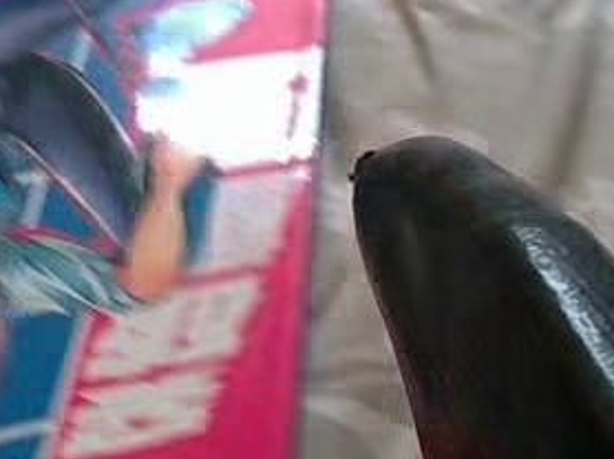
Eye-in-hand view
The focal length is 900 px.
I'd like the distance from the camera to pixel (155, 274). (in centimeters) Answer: 20.8 cm
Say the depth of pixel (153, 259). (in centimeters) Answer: 21.1 cm
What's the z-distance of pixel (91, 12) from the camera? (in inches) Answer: 10.3 in
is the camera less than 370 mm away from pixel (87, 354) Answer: yes
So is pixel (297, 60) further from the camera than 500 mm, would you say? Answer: no
